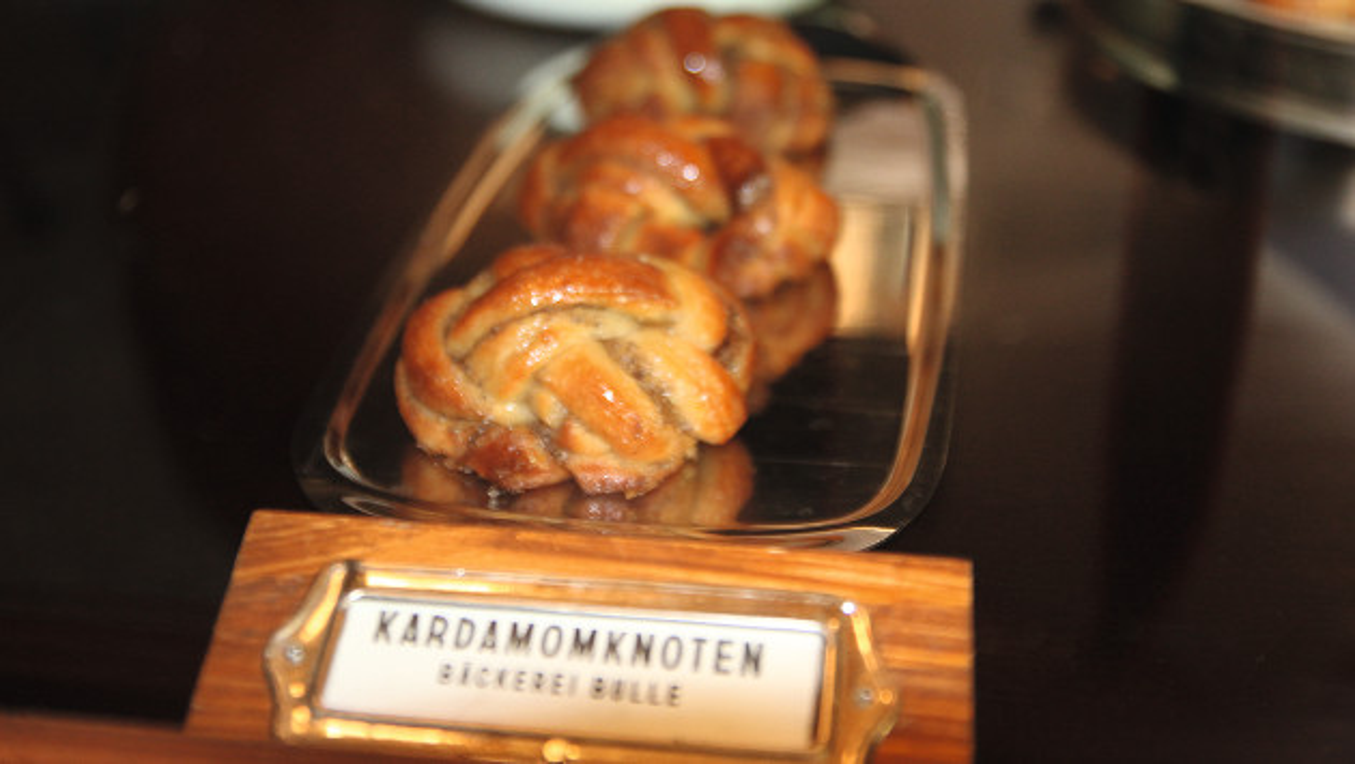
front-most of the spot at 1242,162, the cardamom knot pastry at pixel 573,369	the cardamom knot pastry at pixel 573,369
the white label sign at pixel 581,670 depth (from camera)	0.469 meters
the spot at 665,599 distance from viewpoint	0.481 meters
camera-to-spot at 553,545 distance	0.492 meters
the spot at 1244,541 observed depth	0.529 meters
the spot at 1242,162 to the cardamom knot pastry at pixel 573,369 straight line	0.268 meters
